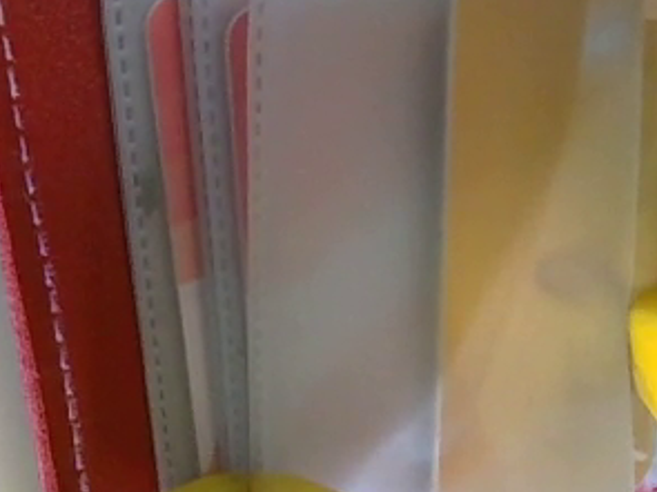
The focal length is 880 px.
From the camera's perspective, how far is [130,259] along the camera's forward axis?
8.0 cm

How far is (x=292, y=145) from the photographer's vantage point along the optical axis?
0.271ft

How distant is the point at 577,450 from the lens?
122mm

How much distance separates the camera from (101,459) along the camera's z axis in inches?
3.45

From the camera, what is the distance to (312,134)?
0.08 m

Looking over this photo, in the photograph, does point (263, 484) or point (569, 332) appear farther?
point (569, 332)

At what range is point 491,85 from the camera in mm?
94

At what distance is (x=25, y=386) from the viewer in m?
0.09

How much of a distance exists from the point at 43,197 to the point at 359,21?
0.111 feet

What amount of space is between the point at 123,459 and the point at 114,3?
46 mm

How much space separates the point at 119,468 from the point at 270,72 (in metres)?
0.04

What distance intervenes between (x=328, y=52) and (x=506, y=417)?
54 mm

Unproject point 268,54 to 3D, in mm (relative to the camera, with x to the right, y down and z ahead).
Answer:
(-5, -17, 78)

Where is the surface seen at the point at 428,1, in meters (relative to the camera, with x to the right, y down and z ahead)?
(0.010, -0.024, 0.087)

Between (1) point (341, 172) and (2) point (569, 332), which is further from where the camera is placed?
(2) point (569, 332)

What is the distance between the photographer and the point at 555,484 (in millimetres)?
122

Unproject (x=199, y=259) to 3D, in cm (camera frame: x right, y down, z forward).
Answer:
(-1.2, 0.1, 8.3)

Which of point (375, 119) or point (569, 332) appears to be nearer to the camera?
point (375, 119)

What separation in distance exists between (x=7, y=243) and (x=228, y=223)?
20mm

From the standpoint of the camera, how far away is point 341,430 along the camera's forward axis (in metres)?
0.10

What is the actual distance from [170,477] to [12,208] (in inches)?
1.37
